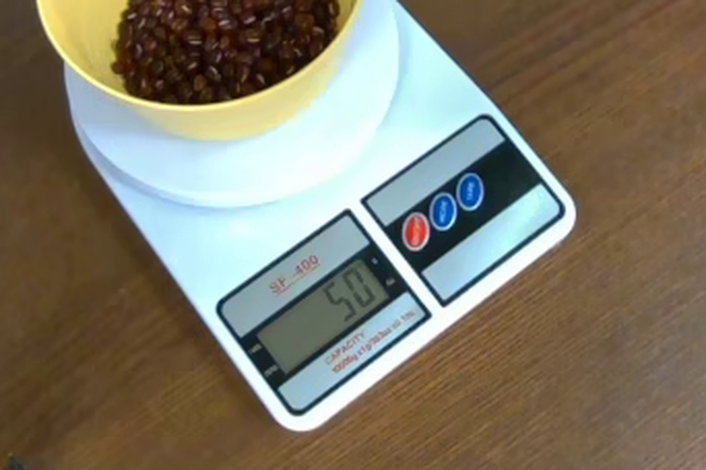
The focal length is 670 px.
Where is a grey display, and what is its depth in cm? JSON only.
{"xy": [327, 312], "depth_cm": 26.9}
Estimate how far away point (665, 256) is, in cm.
29.1
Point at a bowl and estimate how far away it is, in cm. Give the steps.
Position in the image: (215, 116)
Edges: (44, 24), (351, 24)
Size in pixels = 351 − 44 = 307 px
Real size ≈ 11.4 cm
Distance = focal length × real size ÷ size in pixels = 670 × 11.4 ÷ 307 = 24.9 cm
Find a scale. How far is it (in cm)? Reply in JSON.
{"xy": [527, 238], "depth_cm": 27.9}
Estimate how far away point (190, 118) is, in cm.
22.6
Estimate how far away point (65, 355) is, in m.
0.29
